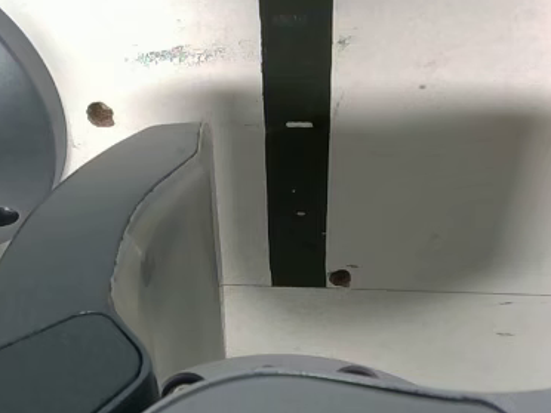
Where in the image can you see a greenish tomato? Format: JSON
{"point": null}

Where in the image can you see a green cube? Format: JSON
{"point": null}

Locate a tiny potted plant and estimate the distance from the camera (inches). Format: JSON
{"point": null, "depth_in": null}

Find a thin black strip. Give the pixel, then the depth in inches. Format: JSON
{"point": [295, 46], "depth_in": 6.5}

